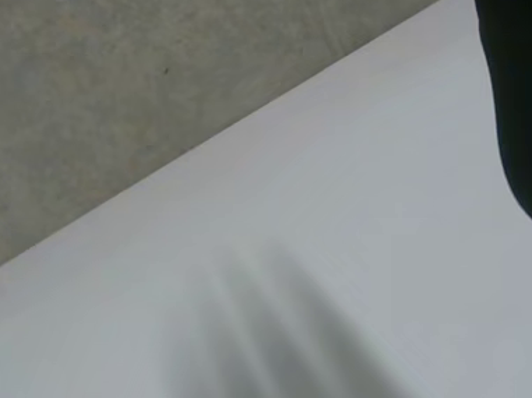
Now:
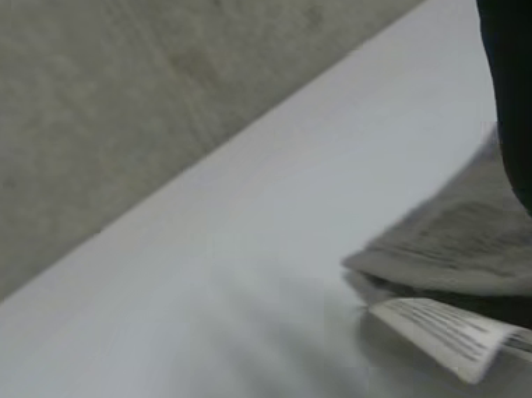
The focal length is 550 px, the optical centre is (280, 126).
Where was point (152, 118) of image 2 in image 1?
[290, 22]
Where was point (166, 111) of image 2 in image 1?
[303, 16]
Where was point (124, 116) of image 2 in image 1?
[266, 18]
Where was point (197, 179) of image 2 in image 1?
[330, 80]
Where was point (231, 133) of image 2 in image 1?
[359, 43]
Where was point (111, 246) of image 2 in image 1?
[253, 131]
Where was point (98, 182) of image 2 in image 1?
[239, 76]
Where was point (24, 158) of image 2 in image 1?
[179, 48]
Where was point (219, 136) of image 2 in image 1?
[348, 44]
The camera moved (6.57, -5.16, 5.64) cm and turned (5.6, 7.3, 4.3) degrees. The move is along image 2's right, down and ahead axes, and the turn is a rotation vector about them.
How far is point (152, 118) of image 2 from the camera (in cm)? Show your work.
Same point in image 1: (290, 22)
Lens distortion: small
With the camera's turn undone = (290, 22) rotated by (-5.6, -7.3, -4.3) degrees = (214, 79)
Parallax in x = 214 − 152 = 62 px
Pixels from centre = 214 − 280 = -66 px
Depth = (focal length × move right − pixels from centre × move ahead) / parallax = (550 × 6.57 − (-66) × 5.64) / 62 = (3613.5 − (-372.24)) / 62 = 3985.74 / 62 = 64.3 cm
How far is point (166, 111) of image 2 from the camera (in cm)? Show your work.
Same point in image 1: (303, 16)
Lens distortion: small
With the camera's turn undone = (303, 16) rotated by (-5.6, -7.3, -4.3) degrees = (227, 72)
Parallax in x = 227 − 166 = 61 px
Pixels from centre = 227 − 280 = -53 px
Depth = (focal length × move right − pixels from centre × move ahead) / parallax = (550 × 6.57 − (-53) × 5.64) / 61 = (3613.5 − (-298.92)) / 61 = 3912.42 / 61 = 64.1 cm
